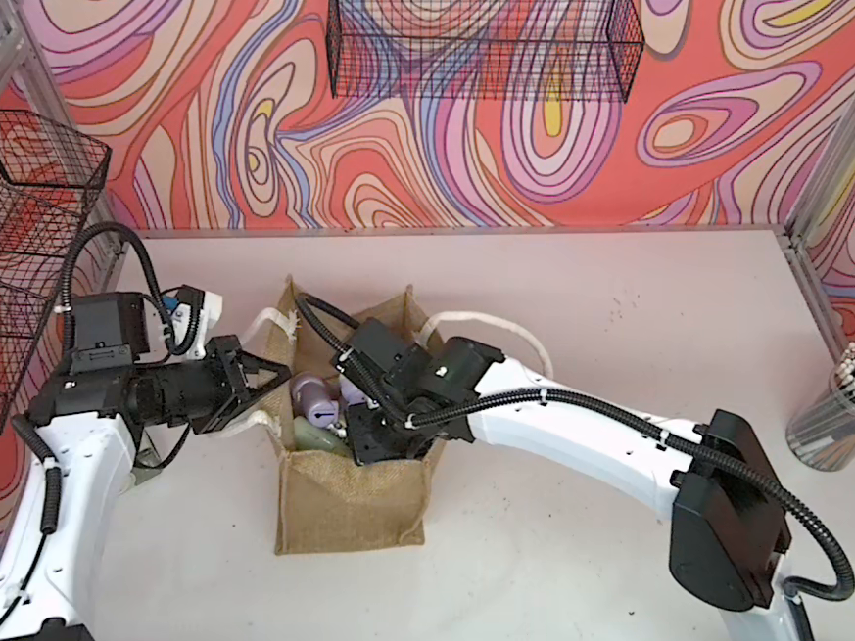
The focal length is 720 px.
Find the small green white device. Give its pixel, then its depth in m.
(136, 475), 0.922 m
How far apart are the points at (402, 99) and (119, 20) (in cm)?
39.8
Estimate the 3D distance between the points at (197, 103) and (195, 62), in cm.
6.7
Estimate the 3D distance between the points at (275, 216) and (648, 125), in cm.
63.2
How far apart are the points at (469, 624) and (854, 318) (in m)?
0.765
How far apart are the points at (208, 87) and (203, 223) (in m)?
0.276
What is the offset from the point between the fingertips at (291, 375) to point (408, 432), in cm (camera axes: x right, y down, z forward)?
13.2, 3.3, -16.1
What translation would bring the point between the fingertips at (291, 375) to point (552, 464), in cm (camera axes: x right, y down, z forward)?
25.1, 5.2, -20.0
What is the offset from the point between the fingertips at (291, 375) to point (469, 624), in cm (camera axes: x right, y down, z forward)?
19.8, 29.8, 5.5
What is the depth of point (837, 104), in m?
1.077
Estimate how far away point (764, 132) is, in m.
1.116
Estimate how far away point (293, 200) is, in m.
1.217
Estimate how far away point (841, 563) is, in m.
0.438
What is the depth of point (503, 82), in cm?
106.0
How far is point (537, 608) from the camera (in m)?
0.855
